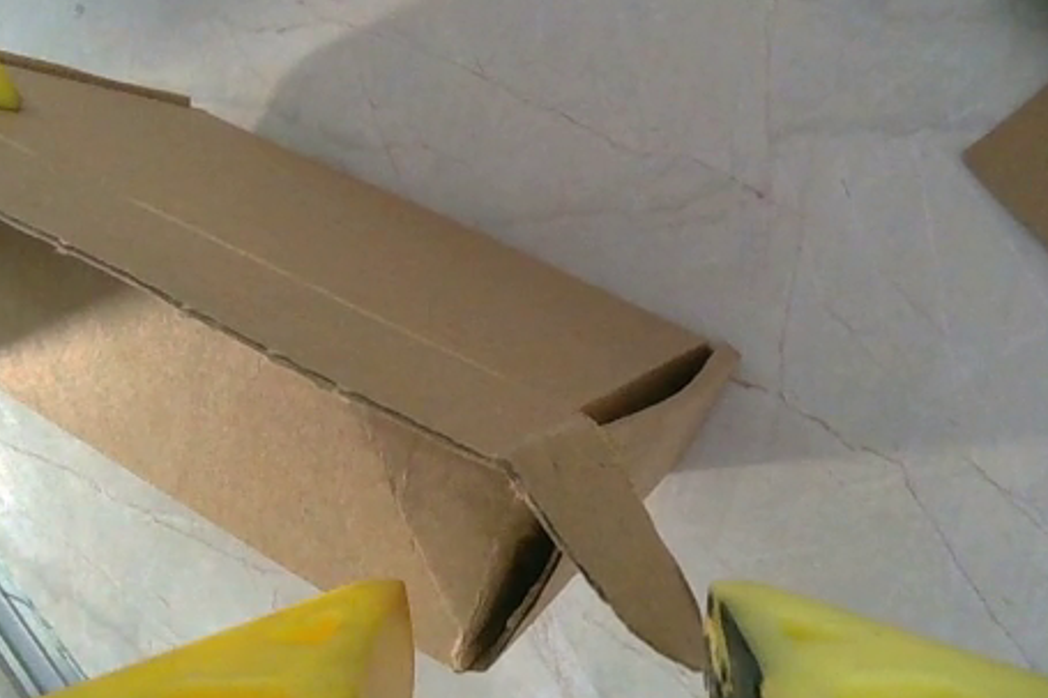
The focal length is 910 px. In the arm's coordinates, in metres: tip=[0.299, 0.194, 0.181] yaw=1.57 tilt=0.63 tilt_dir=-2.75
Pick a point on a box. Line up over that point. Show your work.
Box: at (277, 332)
Where the gripper would land: (606, 584)
Gap right in the picture ≈ -0.041 m
Gap up in the picture ≈ 0.032 m
Picture right, in the arm's axes = (cos(yaw), sin(yaw)) = (cos(1.57), sin(1.57)) = (0.001, 1.000)
Picture up, in the arm's axes = (-sin(yaw), cos(yaw)) = (-1.000, 0.001)
Move = gap right · picture right + gap up · picture up = -0.041 · (0.001, 1.000) + 0.032 · (-1.000, 0.001) = (-0.032, -0.041) m
New position = tip + move = (0.299, 0.194) + (-0.032, -0.041) = (0.267, 0.153) m
Distance to move = √((-0.032)² + (-0.041)²) = 0.052 m
Lined up before moving (within 0.02 m)? 0.052 ≥ 0.02, so no
